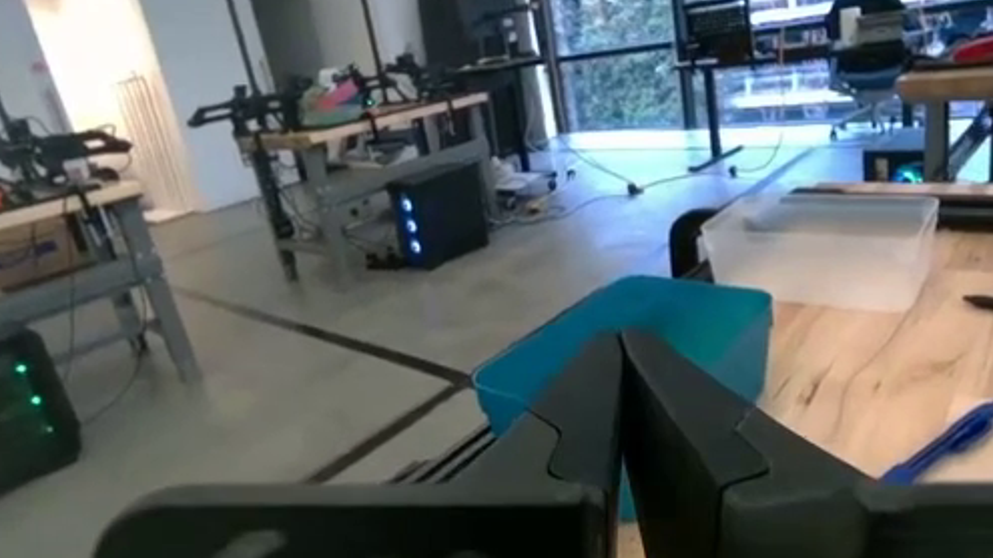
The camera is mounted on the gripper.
the blue pen at <973, 426> distance from fingertips: 36 centimeters
